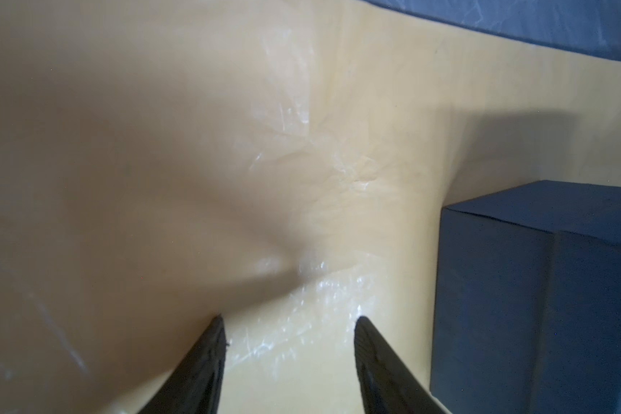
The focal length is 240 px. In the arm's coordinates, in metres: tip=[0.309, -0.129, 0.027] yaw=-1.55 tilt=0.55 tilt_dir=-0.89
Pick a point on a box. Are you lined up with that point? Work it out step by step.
Box: at (535, 299)
Where the gripper would land: (279, 311)
Offset right in the picture: about 0.104 m
Offset up in the picture: about 0.004 m
Picture right, in the arm's axes = (cos(yaw), sin(yaw)) = (cos(-1.55), sin(-1.55)) = (0.021, -1.000)
Picture up, in the arm's axes = (-sin(yaw), cos(yaw)) = (1.000, 0.021)
Move = offset right * picture right + offset up * picture up = 0.104 * (0.021, -1.000) + 0.004 * (1.000, 0.021) = (0.006, -0.104) m
Target = tip + move = (0.309, -0.129) + (0.006, -0.104) = (0.315, -0.233) m
Distance to move = sqrt(0.006^2 + (-0.104)^2) = 0.104 m
Lined up (within 0.02 m)? 0.104 >= 0.02, so no
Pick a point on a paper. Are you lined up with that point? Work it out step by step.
Paper: at (178, 149)
Where the gripper would land: (279, 311)
Offset right in the picture: about -0.037 m
Offset up in the picture: about 0.066 m
Picture right, in the arm's axes = (cos(yaw), sin(yaw)) = (cos(-1.55), sin(-1.55)) = (0.021, -1.000)
Picture up, in the arm's axes = (-sin(yaw), cos(yaw)) = (1.000, 0.021)
Move = offset right * picture right + offset up * picture up = -0.037 * (0.021, -1.000) + 0.066 * (1.000, 0.021) = (0.065, 0.038) m
Target = tip + move = (0.309, -0.129) + (0.065, 0.038) = (0.374, -0.091) m
Distance to move = sqrt(0.065^2 + 0.038^2) = 0.075 m
Lined up (within 0.02 m)? 0.075 >= 0.02, so no
